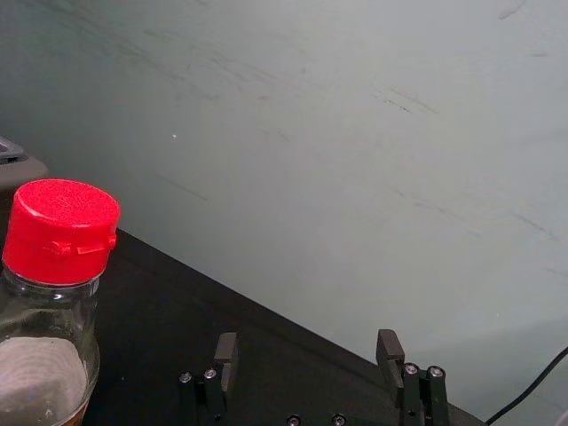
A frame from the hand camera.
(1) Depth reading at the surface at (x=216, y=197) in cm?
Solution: Along the camera's viewing axis, the surface at (x=216, y=197) is 68.1 cm out.
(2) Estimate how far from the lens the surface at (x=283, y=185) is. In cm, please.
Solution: By my estimate, the surface at (x=283, y=185) is 64.6 cm from the camera.
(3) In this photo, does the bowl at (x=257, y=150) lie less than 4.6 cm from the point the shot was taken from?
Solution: There isn't a bowl in this view.
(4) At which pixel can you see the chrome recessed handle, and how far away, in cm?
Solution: There isn't a chrome recessed handle in this view.
